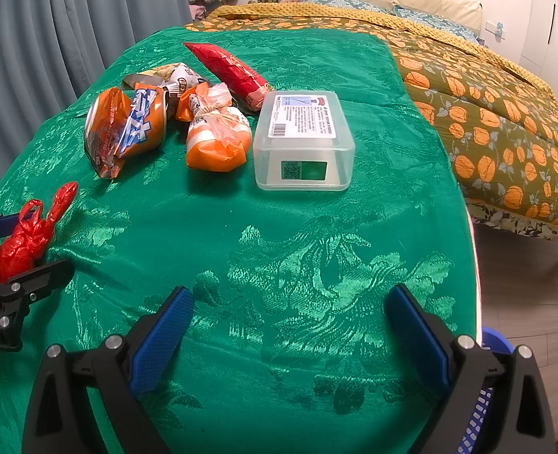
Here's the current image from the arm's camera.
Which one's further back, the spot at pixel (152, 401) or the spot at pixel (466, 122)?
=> spot at pixel (466, 122)
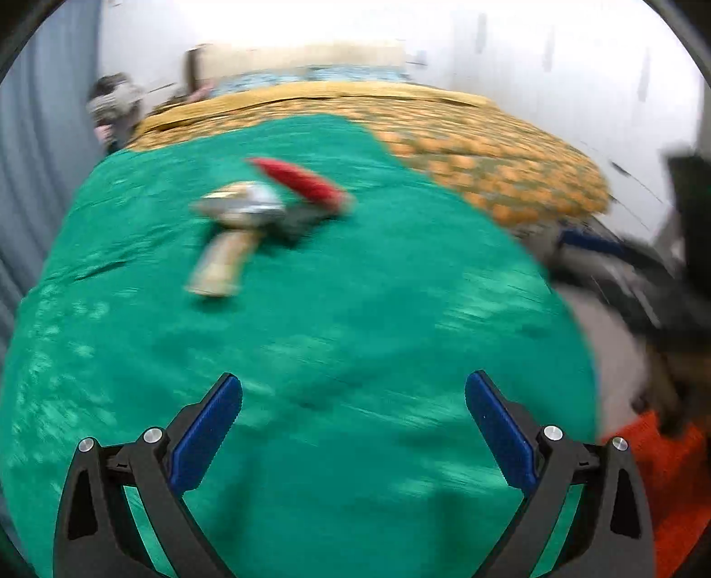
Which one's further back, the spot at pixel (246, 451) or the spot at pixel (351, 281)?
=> spot at pixel (351, 281)
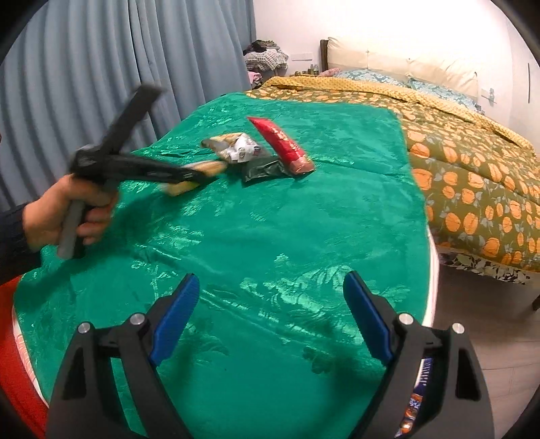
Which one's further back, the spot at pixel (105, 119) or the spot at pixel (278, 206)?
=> spot at pixel (105, 119)
